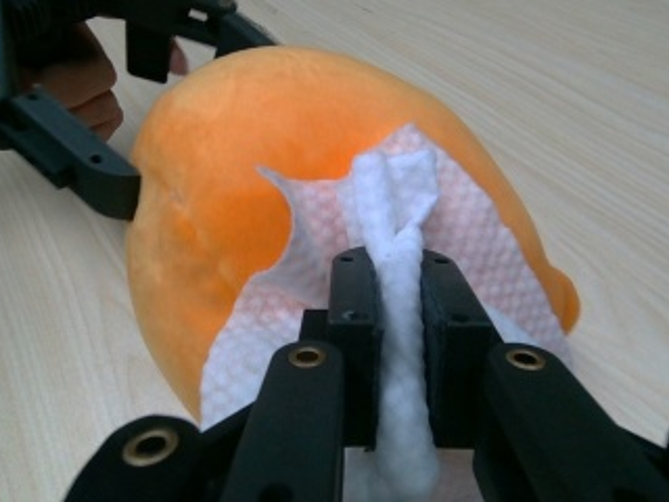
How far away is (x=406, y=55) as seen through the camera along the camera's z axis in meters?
0.33

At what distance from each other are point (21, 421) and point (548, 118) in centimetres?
30.8

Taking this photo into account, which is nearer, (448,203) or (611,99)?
(448,203)

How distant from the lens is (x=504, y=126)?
0.887ft

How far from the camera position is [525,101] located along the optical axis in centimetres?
28.4

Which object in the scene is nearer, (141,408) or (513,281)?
(513,281)

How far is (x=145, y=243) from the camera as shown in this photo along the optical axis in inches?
5.55

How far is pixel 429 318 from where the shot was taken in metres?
0.08

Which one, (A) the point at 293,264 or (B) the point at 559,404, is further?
(A) the point at 293,264

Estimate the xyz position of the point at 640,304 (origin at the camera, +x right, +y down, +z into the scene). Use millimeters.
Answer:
(131, 23, 191)

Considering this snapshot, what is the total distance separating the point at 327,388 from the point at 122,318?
17.8 centimetres

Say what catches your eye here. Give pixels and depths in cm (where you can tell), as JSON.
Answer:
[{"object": "ball", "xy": [216, 178]}, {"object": "tissue", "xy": [394, 197], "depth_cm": 12.2}]

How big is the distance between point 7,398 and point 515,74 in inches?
13.18

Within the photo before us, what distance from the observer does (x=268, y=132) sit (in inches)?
5.25

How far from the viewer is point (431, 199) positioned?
0.12m

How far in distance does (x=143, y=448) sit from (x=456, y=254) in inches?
3.66

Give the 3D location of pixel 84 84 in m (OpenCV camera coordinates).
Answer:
(-0.110, -0.073, 0.202)

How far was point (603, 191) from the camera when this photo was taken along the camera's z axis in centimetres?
23.2
